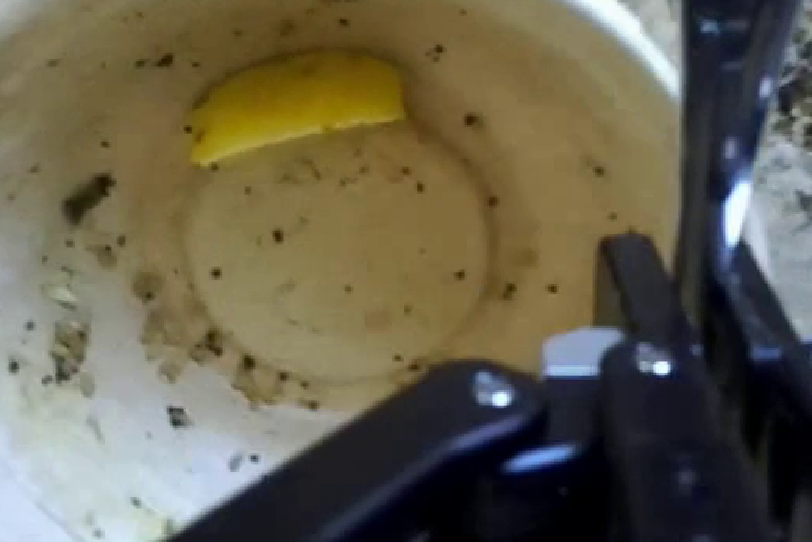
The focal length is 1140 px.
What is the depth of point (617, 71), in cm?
24.4
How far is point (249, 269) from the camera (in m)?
0.32
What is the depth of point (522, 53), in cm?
27.0
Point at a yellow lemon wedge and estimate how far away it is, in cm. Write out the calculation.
Position in the image: (324, 91)
Endpoints: (188, 125), (399, 74)
Size in pixels = sqrt((399 - 188)**2 + (125 - 74)**2) = 217 px
Physical size ~ 5.5 cm
Distance from the camera = focal length * physical size / size in pixels = 1140 * 5.5 / 217 = 28.9 cm
